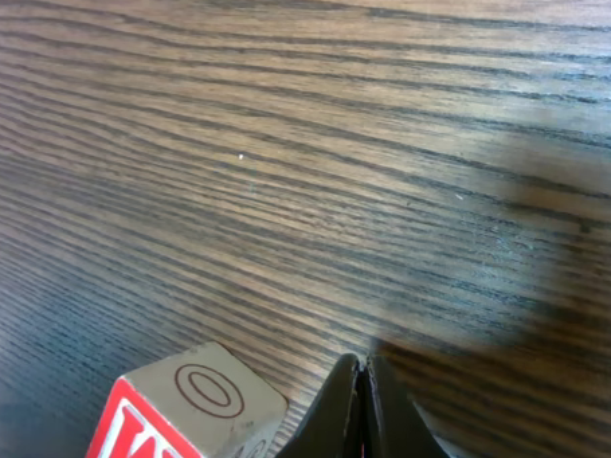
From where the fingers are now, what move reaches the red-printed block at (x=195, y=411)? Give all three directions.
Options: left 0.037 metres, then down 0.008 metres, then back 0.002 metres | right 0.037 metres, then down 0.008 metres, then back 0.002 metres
left 0.037 metres, then down 0.008 metres, then back 0.002 metres
